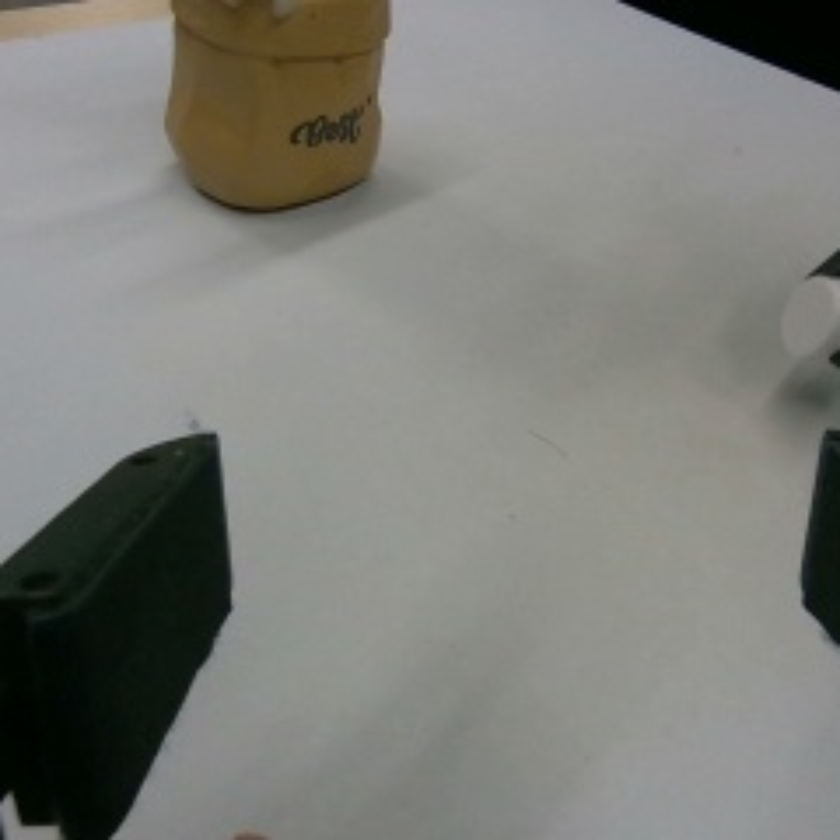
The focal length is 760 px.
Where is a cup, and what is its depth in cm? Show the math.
Pixel: (278, 96)
Edges: (169, 106), (379, 106)
Apparent size = 379 − 169 = 210 px
Actual size ≈ 7.8 cm
Depth = focal length × actual size / apparent size = 760 × 7.8 / 210 = 28.2 cm
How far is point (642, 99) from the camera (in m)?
0.444
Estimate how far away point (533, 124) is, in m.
0.396
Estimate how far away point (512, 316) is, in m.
0.273
